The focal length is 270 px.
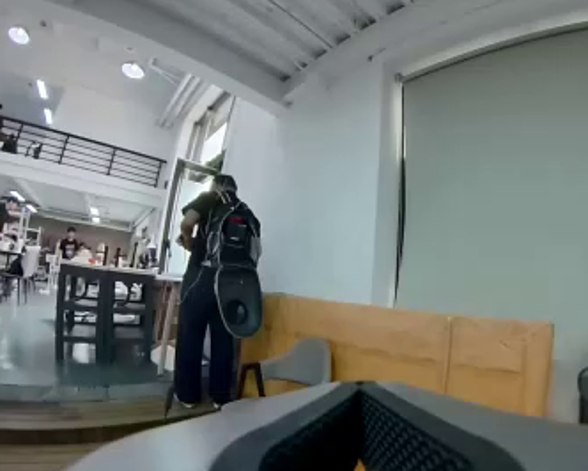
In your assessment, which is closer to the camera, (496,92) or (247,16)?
(496,92)

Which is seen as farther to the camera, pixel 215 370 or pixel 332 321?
pixel 215 370

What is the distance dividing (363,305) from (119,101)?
781.9 cm

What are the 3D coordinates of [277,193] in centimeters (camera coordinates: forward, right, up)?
(220.3, -14.1, 34.1)

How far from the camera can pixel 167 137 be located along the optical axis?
6.916m

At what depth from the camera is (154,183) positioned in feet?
22.513

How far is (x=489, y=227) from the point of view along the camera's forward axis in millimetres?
1080

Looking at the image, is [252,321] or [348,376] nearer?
[348,376]

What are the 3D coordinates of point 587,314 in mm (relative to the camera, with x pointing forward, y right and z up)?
(665, 1190, -328)

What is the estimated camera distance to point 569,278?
0.751 m

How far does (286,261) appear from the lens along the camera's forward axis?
77.07 inches

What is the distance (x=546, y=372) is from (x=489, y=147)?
110.2cm

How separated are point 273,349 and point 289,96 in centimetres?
207.4

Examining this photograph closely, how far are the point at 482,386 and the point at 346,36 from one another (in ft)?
7.691

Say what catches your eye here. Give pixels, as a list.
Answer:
- backpack (232, 236)

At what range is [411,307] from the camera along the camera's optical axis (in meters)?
1.359

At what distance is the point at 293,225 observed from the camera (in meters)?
1.957

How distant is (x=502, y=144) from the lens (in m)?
1.062
